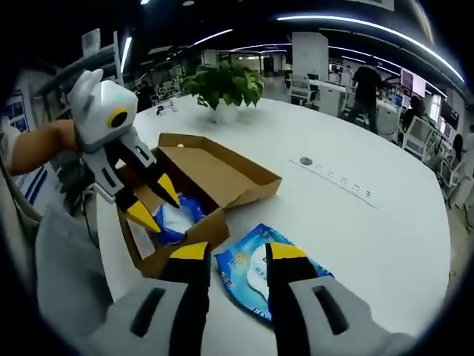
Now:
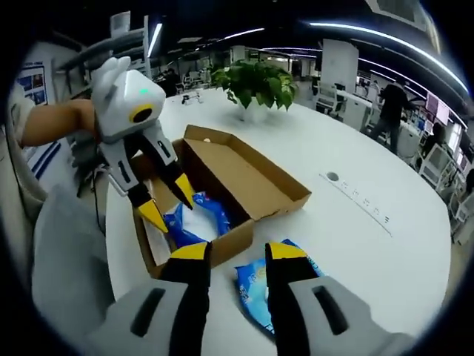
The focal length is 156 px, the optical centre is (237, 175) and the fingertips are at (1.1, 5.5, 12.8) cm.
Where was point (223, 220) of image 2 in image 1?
[199, 214]
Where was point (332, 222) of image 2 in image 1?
[307, 203]
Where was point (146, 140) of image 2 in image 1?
[124, 147]
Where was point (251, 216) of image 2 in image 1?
[221, 206]
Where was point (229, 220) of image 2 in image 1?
[204, 213]
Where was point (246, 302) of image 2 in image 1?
[230, 288]
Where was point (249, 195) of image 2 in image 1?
[219, 188]
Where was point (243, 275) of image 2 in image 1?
[222, 262]
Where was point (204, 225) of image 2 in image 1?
[183, 221]
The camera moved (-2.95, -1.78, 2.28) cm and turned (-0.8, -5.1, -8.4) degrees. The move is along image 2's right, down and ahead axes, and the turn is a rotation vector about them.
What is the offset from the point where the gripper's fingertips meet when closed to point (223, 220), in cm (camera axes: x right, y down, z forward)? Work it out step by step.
Match in image 1: (199, 214)
Lens distortion: too large to triangulate
Depth by eye ≈ 24.4 cm
Right of the camera ≈ -2.2 cm
Down from the camera ≈ 7.3 cm
From the fingertips = (right, down, depth) - fingertips = (-2.2, 7.3, 24.4) - (1.1, 5.5, 12.8) = (-3.3, 1.8, 11.6) cm
Between the fingers? no
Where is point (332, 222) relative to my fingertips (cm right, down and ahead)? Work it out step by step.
Match in image 1: (307, 203)
Lens distortion: too large to triangulate
Depth by eye ≈ 27.9 cm
Right of the camera ≈ 20.2 cm
Down from the camera ≈ 10.2 cm
From the fingertips = (right, down, depth) - fingertips = (20.2, 10.2, 27.9) - (1.1, 5.5, 12.8) = (19.1, 4.7, 15.1) cm
Between the fingers? no
